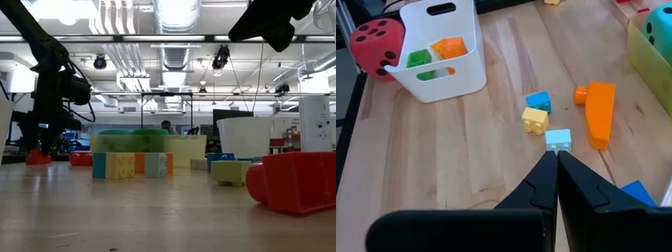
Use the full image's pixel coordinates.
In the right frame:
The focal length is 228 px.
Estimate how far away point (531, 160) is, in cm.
31.0
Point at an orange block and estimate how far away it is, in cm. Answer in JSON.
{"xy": [598, 111], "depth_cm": 30.4}
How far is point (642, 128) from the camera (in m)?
0.319
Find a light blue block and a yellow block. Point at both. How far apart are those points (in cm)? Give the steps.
Light blue block: at (559, 140), depth ≈ 28.6 cm
Yellow block: at (535, 120), depth ≈ 30.8 cm
Gap across the image ≈ 3.9 cm
Depth gap = 30.8 - 28.6 = 2.2 cm
Total distance = √(gap across the image² + depth gap²) = √(3.9² + 2.2²) = 4.5 cm
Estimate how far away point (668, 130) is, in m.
0.313
